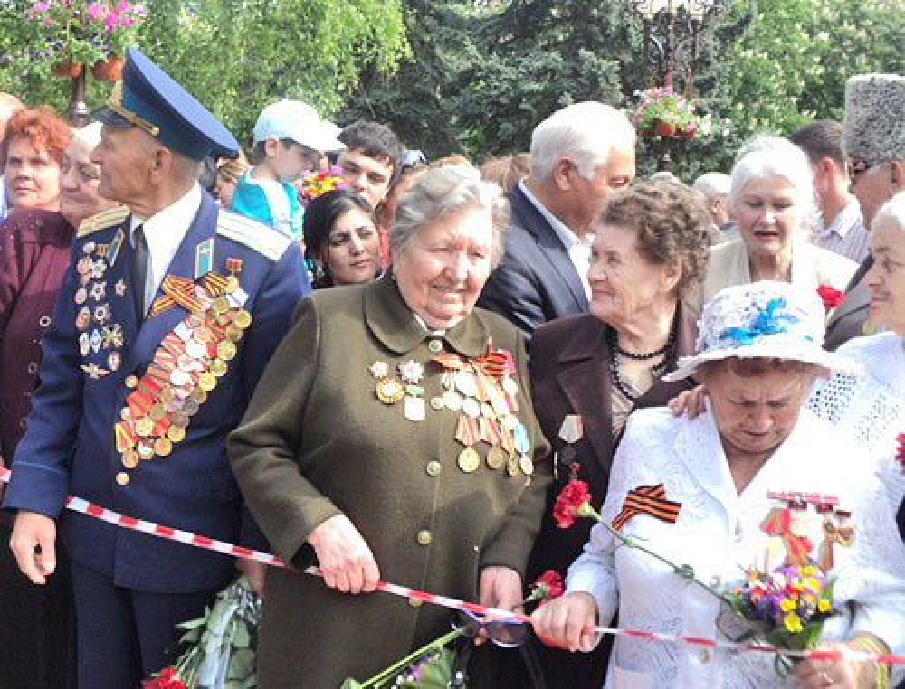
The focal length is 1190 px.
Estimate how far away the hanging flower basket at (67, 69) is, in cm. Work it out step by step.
Opposite edges: (55, 66), (83, 71)
Physical size ≈ 28.2 cm
Size in the image = sqrt((83 - 55)^2 + (71 - 66)^2) = 28 px
Distance = focal length * physical size / size in the image = 1190 * 28.2 / 28 = 1198.5 cm
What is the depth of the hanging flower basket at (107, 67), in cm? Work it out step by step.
Opposite edges: (91, 68), (122, 67)
Physical size ≈ 30.7 cm
Size in the image = sqrt((122 - 91)^2 + (68 - 67)^2) = 31 px
Distance = focal length * physical size / size in the image = 1190 * 30.7 / 31 = 1178.5 cm
